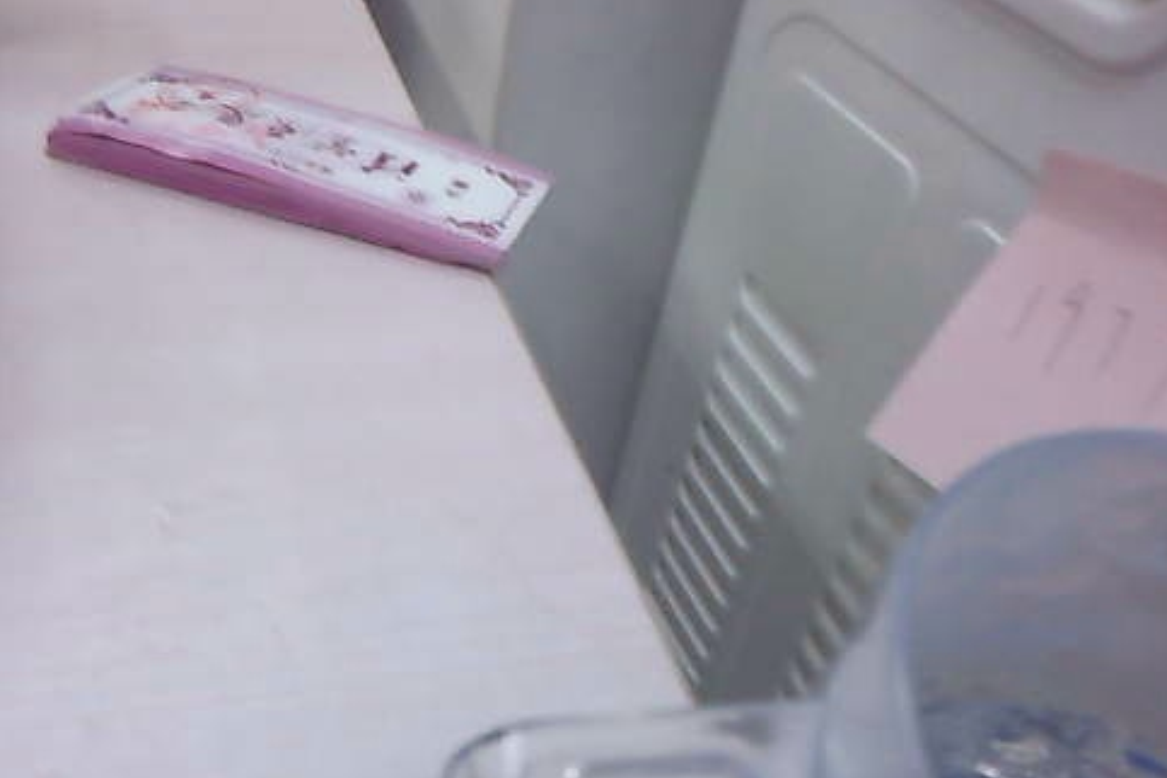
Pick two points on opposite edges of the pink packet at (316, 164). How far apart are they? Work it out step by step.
Physical size ≈ 13.0 cm
Edge pixels: (86, 103), (527, 221)
Size in the image = √((527 - 86)² + (221 - 103)²) = 457 px
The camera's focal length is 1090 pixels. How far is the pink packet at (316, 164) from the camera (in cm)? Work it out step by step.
Distance from the camera = focal length · physical size / size in the image = 1090 · 13.0 / 457 = 31.0 cm
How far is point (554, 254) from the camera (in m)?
0.424
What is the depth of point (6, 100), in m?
0.326
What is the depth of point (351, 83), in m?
0.376
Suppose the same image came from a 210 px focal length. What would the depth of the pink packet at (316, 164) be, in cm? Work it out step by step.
Distance from the camera = focal length · physical size / size in the image = 210 · 13.0 / 457 = 6.0 cm
